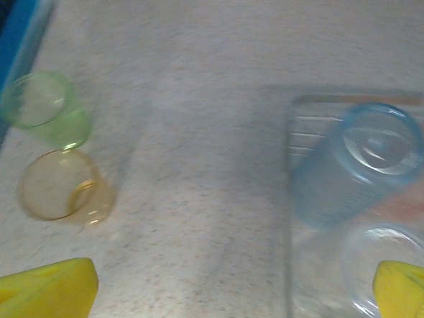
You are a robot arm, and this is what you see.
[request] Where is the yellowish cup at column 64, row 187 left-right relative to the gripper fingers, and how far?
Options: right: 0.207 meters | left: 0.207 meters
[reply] left: 0.207 meters
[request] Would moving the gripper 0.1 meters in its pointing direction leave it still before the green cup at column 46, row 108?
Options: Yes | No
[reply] Yes
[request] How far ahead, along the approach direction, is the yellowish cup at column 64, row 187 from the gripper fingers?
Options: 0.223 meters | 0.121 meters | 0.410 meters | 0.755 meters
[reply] 0.223 meters
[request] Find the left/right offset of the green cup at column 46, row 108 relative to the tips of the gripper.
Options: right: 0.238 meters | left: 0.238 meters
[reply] left: 0.238 meters
